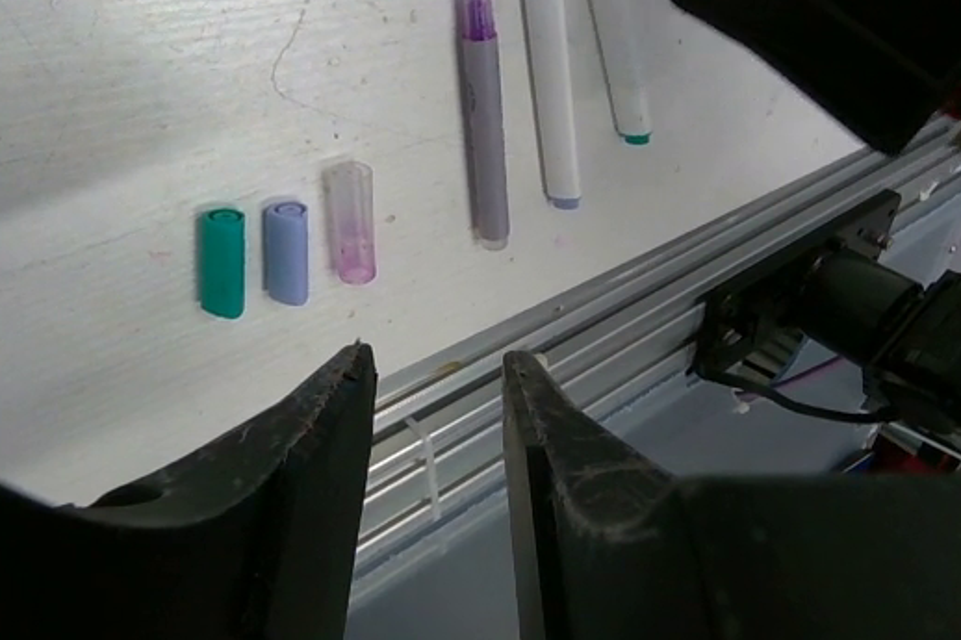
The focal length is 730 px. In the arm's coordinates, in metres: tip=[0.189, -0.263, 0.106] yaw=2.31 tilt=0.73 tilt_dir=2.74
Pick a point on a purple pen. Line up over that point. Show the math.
Purple pen: at (483, 67)
Where the gripper would land: (245, 199)
Gap right in the picture: about 0.078 m
Gap up in the picture: about 0.026 m
Picture right, in the arm's axes = (cos(yaw), sin(yaw)) = (cos(2.31), sin(2.31)) = (-0.674, 0.739)
Picture up, in the arm's axes = (-sin(yaw), cos(yaw)) = (-0.739, -0.674)
Move = gap right * picture right + gap up * picture up = 0.078 * (-0.674, 0.739) + 0.026 * (-0.739, -0.674) = (-0.072, 0.040) m
Target = tip + move = (0.189, -0.263) + (-0.072, 0.040) = (0.117, -0.223) m
Length of the move = sqrt((-0.072)^2 + 0.040^2) = 0.082 m
Lined up before moving (within 0.02 m)? 0.082 >= 0.02, so no
